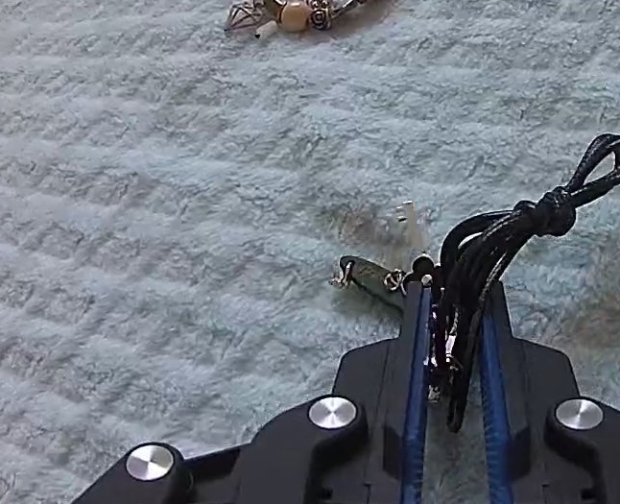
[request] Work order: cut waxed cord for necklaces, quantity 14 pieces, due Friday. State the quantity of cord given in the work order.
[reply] 14 pieces
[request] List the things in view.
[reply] Gripper, black cord, small metallic pieces, beaded jewellery, pale fluffy fabric
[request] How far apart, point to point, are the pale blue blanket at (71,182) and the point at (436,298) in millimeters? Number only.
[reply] 116
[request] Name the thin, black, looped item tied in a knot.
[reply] A black cord
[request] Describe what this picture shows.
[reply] A black gripper with blue-lined jaws holds a knotted black cord with small metallic pieces over a pale, fluffy, ridged fabric, with some beaded jewellery at the top edge.
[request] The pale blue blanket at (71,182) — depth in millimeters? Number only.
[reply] 170
